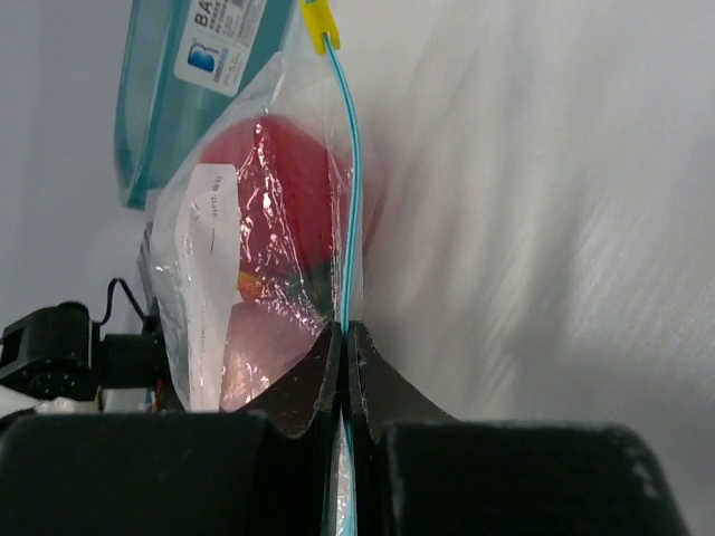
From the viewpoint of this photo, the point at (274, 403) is 8.1 cm away.
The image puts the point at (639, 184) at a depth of 11.9 cm.
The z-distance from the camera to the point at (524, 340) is 14.3 cm.
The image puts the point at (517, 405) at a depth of 14.2 cm.
